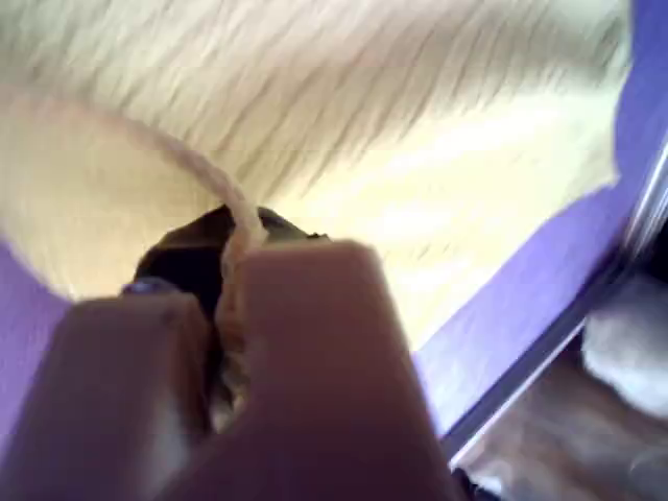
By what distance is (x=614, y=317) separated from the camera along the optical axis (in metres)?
0.601

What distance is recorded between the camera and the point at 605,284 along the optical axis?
2.030ft

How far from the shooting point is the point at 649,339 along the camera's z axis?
0.584m
